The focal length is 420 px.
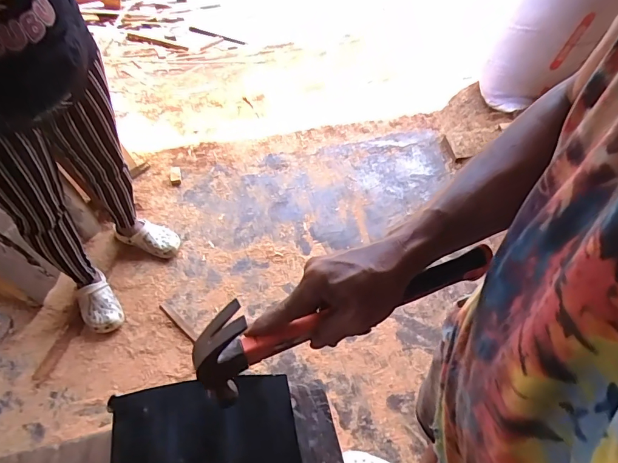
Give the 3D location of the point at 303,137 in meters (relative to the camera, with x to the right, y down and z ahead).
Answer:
(-0.027, -0.496, 2.199)

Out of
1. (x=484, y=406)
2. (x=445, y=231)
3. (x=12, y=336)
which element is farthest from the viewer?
(x=12, y=336)

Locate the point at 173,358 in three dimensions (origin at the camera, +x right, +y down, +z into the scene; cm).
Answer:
(-46.9, 44.1, 144.2)

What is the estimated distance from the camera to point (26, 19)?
73.6 cm

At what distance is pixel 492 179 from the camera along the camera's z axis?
1.296 ft

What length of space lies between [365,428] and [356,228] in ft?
2.706

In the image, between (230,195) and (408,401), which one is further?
(230,195)

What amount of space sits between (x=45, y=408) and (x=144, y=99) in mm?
1676

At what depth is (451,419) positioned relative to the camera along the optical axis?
0.473 m

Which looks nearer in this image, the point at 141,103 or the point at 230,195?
the point at 230,195

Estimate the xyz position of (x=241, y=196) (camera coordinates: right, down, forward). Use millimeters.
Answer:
(-313, -163, 1939)

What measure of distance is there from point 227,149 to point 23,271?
1.041 meters

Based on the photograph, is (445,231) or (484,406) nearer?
(484,406)

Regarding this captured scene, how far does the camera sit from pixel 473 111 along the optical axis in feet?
7.878

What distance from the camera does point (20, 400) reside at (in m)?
1.350

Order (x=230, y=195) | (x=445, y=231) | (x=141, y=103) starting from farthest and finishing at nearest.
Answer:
(x=141, y=103), (x=230, y=195), (x=445, y=231)

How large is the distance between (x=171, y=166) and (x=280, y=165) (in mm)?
528

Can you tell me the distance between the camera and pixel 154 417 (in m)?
0.461

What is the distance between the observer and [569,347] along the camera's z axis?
24.5 centimetres

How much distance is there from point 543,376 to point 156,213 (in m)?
1.792

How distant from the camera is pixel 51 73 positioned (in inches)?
32.63

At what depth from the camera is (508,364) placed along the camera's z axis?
29.5 centimetres

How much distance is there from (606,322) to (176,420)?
16.43 inches
